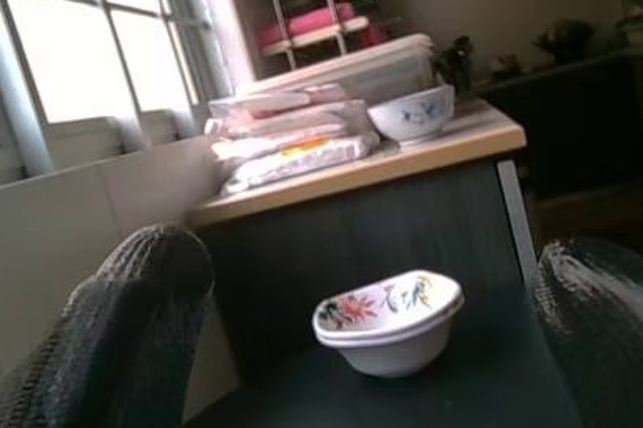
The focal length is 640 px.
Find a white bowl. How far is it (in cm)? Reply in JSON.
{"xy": [411, 119], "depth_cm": 81.9}
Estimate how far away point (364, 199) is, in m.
0.789
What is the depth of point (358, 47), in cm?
126.8
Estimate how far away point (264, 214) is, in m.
0.808
